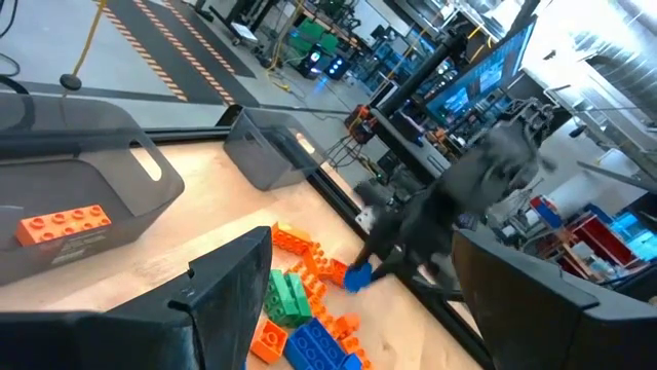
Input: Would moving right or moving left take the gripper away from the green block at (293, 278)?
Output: right
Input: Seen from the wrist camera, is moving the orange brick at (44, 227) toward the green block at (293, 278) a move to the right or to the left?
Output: right
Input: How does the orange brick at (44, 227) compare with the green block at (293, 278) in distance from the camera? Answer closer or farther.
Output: closer
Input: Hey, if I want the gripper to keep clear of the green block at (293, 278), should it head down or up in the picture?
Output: up
